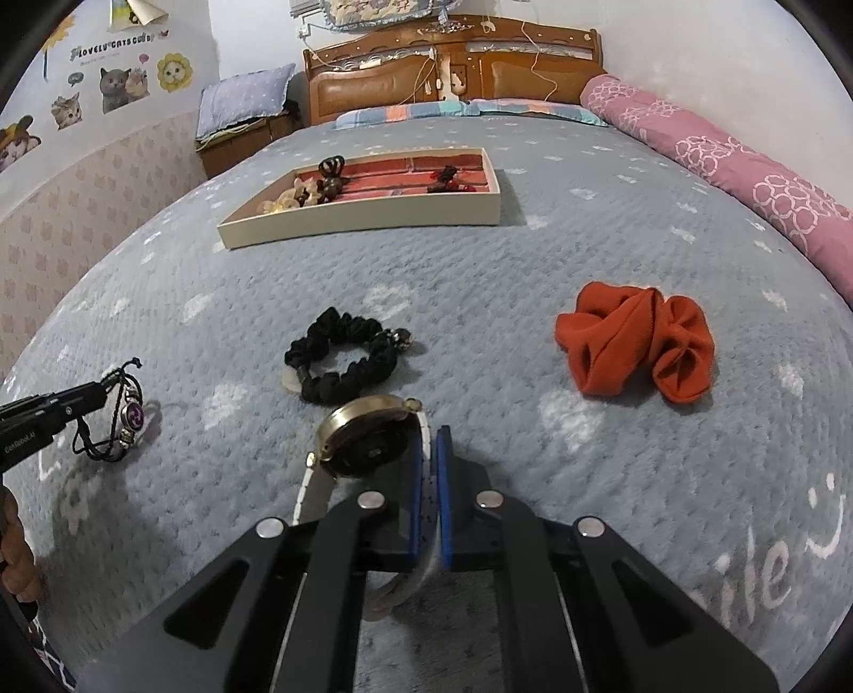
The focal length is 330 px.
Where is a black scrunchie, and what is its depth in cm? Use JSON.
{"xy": [333, 328], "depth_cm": 19.3}
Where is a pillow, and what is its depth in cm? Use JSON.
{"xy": [256, 95], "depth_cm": 129.3}
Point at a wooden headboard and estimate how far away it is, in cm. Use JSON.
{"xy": [347, 73], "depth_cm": 139.5}
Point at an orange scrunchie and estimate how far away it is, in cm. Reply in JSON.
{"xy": [617, 330], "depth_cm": 13.3}
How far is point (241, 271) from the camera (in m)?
0.295
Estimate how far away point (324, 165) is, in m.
0.437
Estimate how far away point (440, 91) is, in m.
1.417
